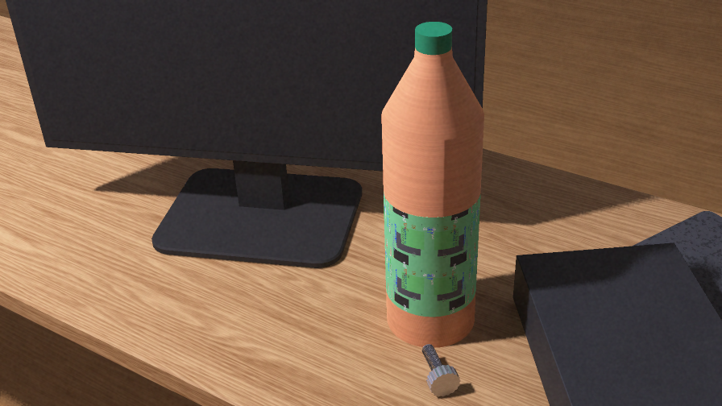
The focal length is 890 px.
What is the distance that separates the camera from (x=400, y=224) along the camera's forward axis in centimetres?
79.3

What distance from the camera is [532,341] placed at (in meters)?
0.842

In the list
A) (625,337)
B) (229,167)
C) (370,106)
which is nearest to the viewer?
(625,337)

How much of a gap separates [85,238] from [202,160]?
0.197 metres

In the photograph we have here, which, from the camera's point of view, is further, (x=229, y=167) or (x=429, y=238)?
(x=229, y=167)

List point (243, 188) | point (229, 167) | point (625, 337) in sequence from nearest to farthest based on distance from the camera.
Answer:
1. point (625, 337)
2. point (243, 188)
3. point (229, 167)

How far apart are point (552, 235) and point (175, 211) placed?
437 mm

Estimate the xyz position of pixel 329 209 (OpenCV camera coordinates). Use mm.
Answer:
(-36, 8, 1043)

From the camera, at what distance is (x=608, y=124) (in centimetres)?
242.4

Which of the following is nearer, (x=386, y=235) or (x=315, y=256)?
(x=386, y=235)

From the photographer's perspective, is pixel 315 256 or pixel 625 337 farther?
pixel 315 256

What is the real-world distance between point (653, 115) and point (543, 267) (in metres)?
1.737

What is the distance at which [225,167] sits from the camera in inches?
45.11

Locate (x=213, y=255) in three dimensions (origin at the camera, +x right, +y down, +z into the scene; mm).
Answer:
(-163, 58, 985)

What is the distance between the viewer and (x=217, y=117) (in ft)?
3.206

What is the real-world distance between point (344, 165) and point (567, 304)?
0.297m

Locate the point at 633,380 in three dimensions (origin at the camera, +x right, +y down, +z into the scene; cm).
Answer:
(22.6, 14.7, 73.9)

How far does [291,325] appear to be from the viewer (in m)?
0.896

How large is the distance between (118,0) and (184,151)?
184mm

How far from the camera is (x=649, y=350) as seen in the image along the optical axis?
76.7 centimetres

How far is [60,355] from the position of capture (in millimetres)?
1760

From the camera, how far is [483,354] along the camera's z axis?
853 millimetres

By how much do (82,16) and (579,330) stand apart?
0.594 meters
